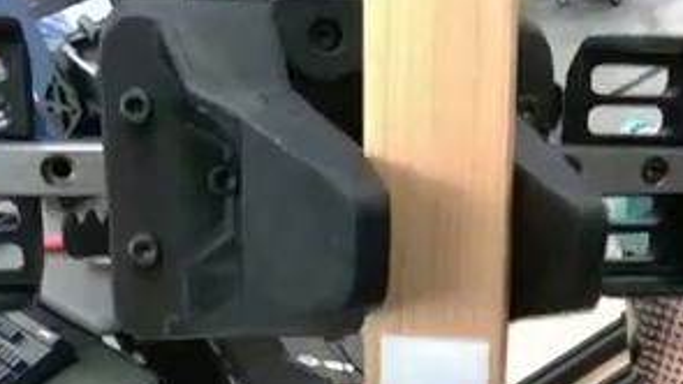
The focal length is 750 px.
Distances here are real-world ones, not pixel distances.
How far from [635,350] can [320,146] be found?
1.622ft

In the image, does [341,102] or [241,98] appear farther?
[341,102]

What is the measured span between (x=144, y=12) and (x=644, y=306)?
45.6 centimetres

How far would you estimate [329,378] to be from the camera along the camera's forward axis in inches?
20.67

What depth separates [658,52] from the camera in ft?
0.542

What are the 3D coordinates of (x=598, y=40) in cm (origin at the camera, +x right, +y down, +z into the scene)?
(5.5, -3.2, 16.4)

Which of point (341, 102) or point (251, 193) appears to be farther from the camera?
point (341, 102)

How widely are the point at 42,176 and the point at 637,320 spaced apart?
1.501 feet

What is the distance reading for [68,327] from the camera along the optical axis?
3.080 feet

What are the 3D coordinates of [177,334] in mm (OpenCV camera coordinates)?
(-29, 25, 131)

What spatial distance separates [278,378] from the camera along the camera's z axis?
1.676ft

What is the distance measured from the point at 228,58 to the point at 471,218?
0.191 ft

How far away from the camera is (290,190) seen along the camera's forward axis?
8.7cm

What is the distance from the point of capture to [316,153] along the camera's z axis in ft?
0.281

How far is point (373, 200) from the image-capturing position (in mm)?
75

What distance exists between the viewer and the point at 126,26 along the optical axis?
0.419 feet

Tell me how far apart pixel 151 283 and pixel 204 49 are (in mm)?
42

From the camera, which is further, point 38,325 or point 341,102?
point 38,325

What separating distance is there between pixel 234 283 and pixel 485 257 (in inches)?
1.74

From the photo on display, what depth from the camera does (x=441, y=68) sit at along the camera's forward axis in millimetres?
83

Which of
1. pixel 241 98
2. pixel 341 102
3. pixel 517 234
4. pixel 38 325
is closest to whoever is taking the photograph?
pixel 517 234

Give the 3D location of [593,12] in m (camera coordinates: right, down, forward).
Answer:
(1.476, -1.035, 4.528)

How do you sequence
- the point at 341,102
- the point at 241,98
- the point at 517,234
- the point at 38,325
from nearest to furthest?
the point at 517,234 → the point at 241,98 → the point at 341,102 → the point at 38,325
